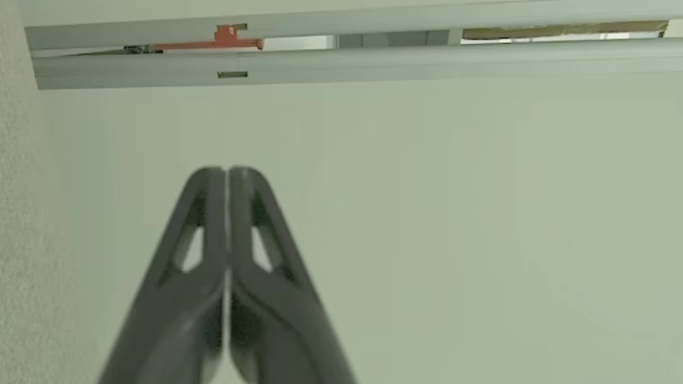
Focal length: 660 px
- Find the depth of the surface at 462,79. Report lengths in metres. Number only.
= 0.788
- How far does the surface at 639,184 lie from the point of view of this shot, in metres? Number only.
= 0.906
- Which is at less depth: the surface at 526,218 or the surface at 59,328?
= surface at 59,328
- How far is the surface at 526,218 to the surface at 331,266, in metres? Number only.
= 0.256
- What depth does the camera see the surface at 331,266 at, in metres? Number only.
= 0.913
- I'd like the distance from the camera to the surface at 362,132. Report lengths in metres. Number only.
= 0.808
